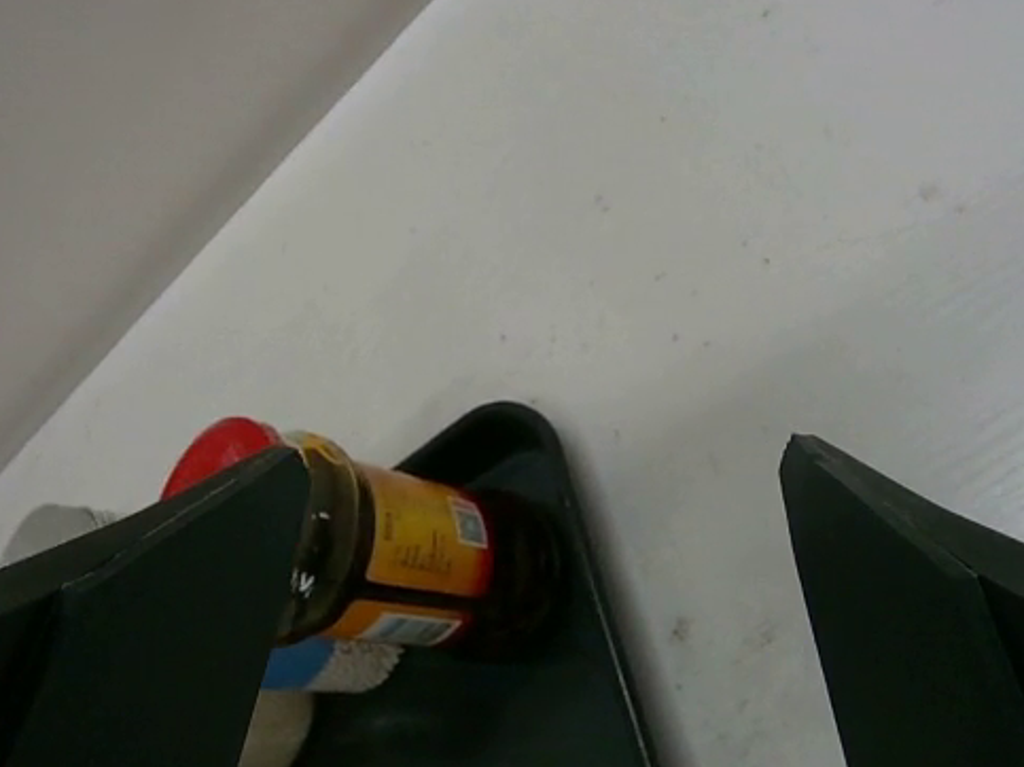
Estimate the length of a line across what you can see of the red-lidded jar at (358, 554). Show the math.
Actual span ≈ 5.3 cm
Opposite edges: (332, 637), (385, 471)
Span in pixels = sqrt((385 - 332)^2 + (637 - 471)^2) = 174 px
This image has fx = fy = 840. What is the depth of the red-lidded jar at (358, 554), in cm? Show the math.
Distance from the camera = focal length * actual span / span in pixels = 840 * 5.3 / 174 = 25.6 cm
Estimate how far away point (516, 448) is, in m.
0.356
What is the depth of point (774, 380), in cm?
29.5
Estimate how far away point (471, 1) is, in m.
0.506
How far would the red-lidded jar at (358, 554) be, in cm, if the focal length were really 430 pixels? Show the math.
Distance from the camera = focal length * actual span / span in pixels = 430 * 5.3 / 174 = 13.1 cm
